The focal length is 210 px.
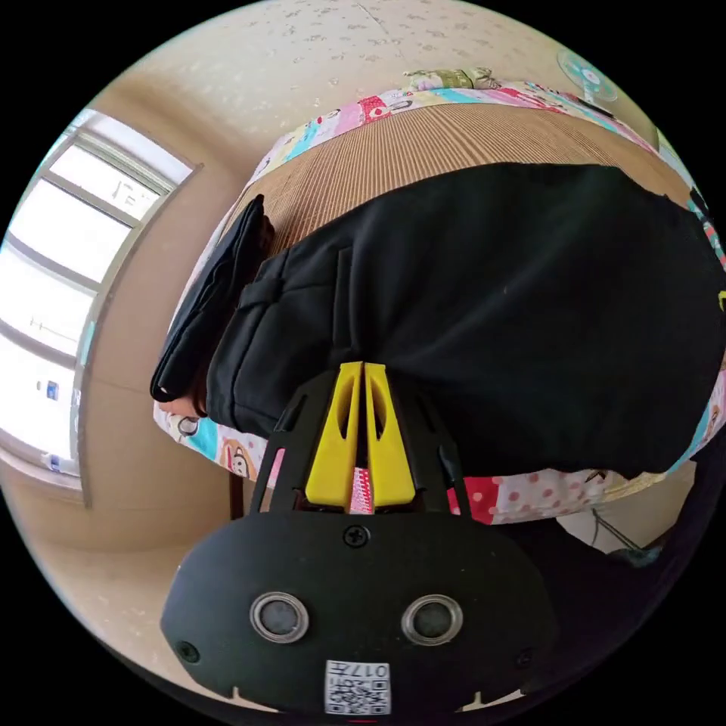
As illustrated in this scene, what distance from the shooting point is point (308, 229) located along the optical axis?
1.360 ft
